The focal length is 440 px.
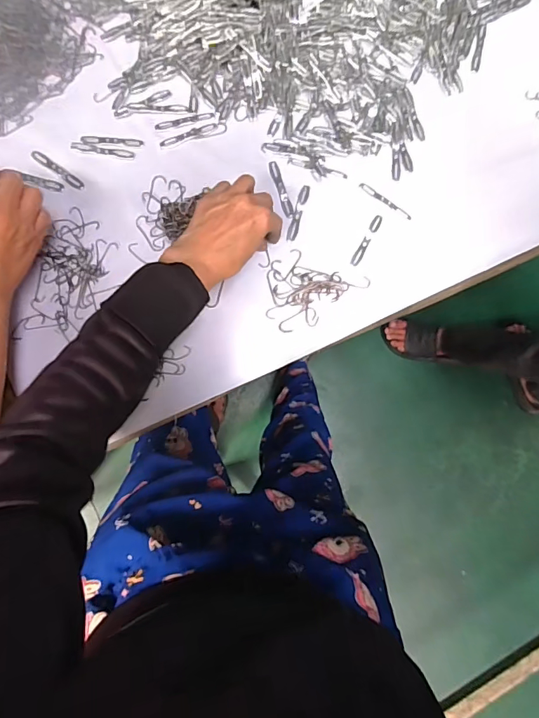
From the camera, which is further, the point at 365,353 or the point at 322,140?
the point at 365,353

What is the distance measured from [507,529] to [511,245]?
1042mm

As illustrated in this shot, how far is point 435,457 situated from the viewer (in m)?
1.28

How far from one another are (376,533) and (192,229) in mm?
1094

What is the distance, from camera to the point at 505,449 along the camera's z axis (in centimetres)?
130.7

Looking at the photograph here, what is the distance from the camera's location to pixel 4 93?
1.527ft

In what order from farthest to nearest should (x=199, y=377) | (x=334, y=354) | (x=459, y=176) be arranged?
(x=334, y=354) > (x=459, y=176) > (x=199, y=377)

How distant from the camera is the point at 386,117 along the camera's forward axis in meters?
0.52

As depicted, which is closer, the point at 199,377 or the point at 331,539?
the point at 199,377

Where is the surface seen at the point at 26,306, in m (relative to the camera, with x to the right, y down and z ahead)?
(-0.256, -0.056, 0.442)

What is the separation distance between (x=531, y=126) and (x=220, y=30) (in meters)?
0.39

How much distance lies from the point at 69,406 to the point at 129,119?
361 millimetres

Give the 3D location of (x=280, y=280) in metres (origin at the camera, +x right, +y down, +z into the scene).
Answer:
(0.011, -0.087, 0.482)

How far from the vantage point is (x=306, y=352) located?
47.6cm

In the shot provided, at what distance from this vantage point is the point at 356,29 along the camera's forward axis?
52.3 cm

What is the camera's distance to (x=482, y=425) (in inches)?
51.11

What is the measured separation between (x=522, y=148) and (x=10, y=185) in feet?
1.82

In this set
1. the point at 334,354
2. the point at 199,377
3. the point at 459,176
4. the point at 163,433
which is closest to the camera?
the point at 199,377

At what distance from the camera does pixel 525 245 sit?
516 mm

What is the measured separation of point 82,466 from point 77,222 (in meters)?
0.29

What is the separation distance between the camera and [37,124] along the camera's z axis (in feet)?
1.55

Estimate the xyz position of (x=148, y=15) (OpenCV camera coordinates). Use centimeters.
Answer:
(-14.3, -40.3, 49.1)

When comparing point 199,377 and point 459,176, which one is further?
point 459,176
